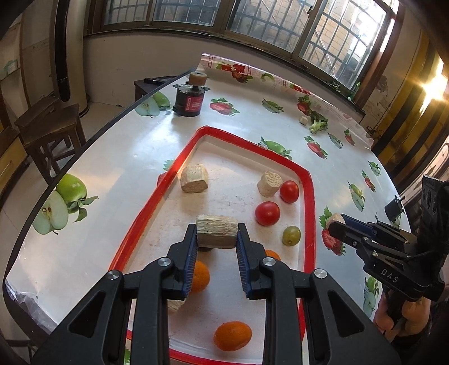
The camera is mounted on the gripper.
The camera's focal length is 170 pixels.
If the small beige chunk at x=215, y=231 drifted to the left in the image and the green grape at x=292, y=233 didn't move, would the two get closer horizontally?
no

First claim: the small beige chunk at x=215, y=231 is closer to the camera than the beige cut chunk at x=270, y=183. Second claim: the beige cut chunk at x=270, y=183 is closer to the camera than the small beige chunk at x=215, y=231. Which should be rejected, the first claim or the second claim?
the second claim

Which way, left or right, should you tell someone standing behind the camera and facing the same way to turn so the green grape at x=292, y=233 is straight ahead?
right

A time-of-flight sensor at the camera times light round trips. Which gives the longer round trip: the beige cut chunk at x=270, y=183 or the small beige chunk at x=215, y=231?
the beige cut chunk

